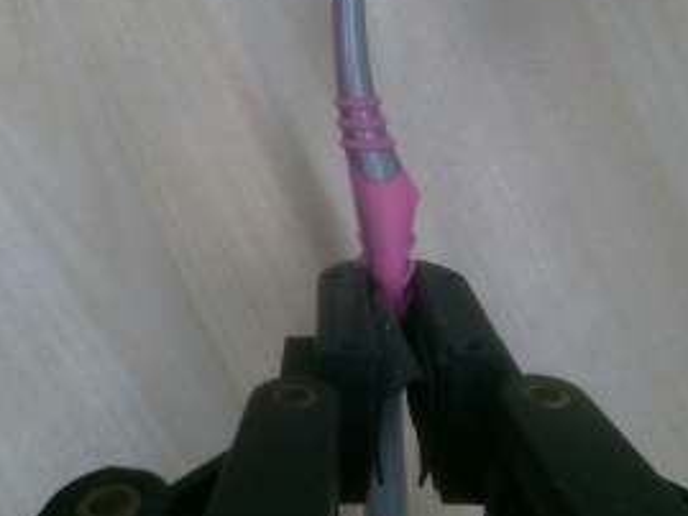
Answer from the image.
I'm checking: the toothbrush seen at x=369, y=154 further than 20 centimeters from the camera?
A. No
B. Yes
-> A
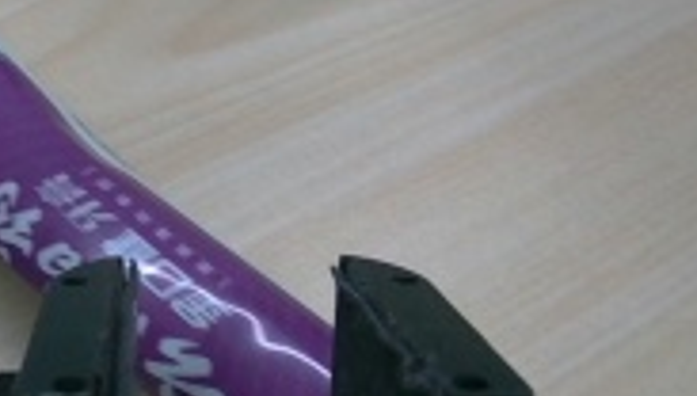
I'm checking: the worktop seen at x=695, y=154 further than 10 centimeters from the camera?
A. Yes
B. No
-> A
